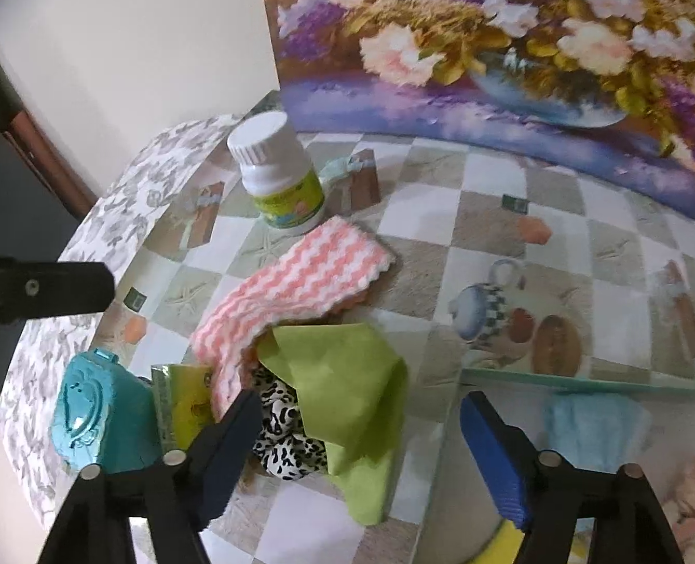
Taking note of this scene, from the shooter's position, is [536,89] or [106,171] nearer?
[536,89]

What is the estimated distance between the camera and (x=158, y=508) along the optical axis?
0.157 feet

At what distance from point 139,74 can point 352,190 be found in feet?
1.956

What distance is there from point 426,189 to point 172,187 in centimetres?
34.3

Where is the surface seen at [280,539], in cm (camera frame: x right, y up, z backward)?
(-4.6, -16.6, -15.3)

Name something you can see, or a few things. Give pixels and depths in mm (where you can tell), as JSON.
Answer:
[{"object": "black-and-white spotted scrunchie", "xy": [286, 435], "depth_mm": 162}, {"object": "white pill bottle", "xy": [281, 175], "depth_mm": 226}, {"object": "light blue cloth", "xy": [592, 424], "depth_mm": 124}, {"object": "flower painting", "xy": [509, 46]}, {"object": "pink-and-white zigzag cloth", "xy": [291, 290], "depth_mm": 237}, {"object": "green-rimmed tray", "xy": [602, 383], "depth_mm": 136}]

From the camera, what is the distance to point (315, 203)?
265 mm

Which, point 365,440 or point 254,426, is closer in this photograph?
point 254,426

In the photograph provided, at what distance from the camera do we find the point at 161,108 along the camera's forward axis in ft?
1.741

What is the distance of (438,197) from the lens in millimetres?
274

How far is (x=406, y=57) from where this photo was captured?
0.267m

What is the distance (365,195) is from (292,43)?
21.6 centimetres

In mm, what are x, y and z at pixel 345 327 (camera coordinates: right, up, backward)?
(-1, -26, -181)

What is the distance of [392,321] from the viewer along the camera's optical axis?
0.221 metres

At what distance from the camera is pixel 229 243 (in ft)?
0.979

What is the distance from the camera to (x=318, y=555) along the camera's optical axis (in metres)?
0.144

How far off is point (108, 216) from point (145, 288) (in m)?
0.257

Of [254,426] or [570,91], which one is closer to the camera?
[254,426]
